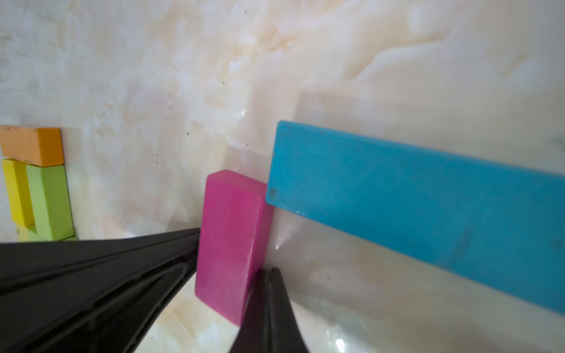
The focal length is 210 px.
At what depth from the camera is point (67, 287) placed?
0.200ft

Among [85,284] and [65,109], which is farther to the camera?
[65,109]

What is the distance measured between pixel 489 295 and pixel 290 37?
0.105 m

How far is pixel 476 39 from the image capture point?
0.194ft

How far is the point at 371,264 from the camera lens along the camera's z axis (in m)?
0.079

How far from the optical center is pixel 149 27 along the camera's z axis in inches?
4.10

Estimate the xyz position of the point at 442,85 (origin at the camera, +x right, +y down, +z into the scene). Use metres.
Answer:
(0.048, -0.026, 0.063)

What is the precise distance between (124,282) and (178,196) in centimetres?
5.3

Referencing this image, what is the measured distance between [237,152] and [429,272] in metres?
0.085

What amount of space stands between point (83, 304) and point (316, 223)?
7.9 centimetres

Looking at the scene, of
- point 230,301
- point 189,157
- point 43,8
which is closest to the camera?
point 230,301

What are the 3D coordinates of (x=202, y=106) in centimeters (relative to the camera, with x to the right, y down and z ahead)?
(-4.0, -3.3, 9.9)

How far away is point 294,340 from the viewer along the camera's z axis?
0.061 meters

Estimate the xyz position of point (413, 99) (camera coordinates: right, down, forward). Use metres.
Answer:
(0.042, -0.023, 0.067)

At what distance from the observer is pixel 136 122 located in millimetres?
120

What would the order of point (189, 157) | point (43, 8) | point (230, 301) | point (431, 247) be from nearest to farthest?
point (431, 247) < point (230, 301) < point (189, 157) < point (43, 8)

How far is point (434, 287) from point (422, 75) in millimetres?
65

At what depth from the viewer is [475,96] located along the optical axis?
6.1 cm

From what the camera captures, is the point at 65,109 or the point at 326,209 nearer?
the point at 326,209

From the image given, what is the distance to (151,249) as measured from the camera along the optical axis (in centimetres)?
8.1

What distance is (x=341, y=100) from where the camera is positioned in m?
0.075

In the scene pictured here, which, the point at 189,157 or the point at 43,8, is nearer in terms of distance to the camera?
the point at 189,157

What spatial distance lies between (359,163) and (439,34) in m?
0.043
